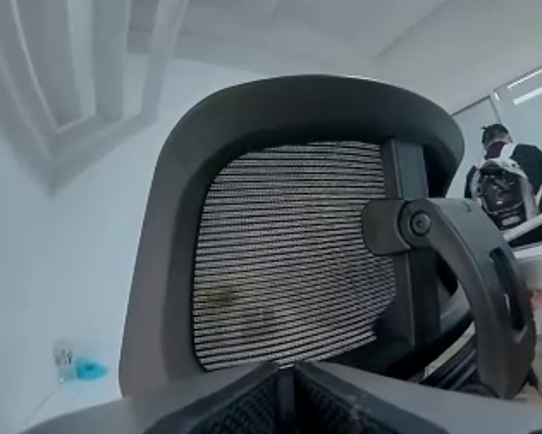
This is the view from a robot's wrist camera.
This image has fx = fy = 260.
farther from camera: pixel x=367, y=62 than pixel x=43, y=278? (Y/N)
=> Y.
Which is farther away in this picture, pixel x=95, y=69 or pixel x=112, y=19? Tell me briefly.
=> Comparing pixel x=112, y=19 and pixel x=95, y=69, the more distant object is pixel x=95, y=69.
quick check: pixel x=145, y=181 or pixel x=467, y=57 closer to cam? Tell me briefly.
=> In the depth comparison of pixel x=145, y=181 and pixel x=467, y=57, the closer one is pixel x=145, y=181.
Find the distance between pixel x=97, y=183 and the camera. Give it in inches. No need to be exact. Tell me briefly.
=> Pixel x=97, y=183 lies at roughly 44 inches from the camera.
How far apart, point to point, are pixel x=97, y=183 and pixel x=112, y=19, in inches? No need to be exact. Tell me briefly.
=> Going straight from pixel x=97, y=183 to pixel x=112, y=19 covers 29 inches.
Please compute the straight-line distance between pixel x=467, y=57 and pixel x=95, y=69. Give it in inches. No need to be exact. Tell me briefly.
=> The distance of pixel x=467, y=57 from pixel x=95, y=69 is about 115 inches.
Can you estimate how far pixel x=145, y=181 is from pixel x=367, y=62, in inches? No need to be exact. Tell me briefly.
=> The distance from pixel x=367, y=62 to pixel x=145, y=181 is 99 inches.
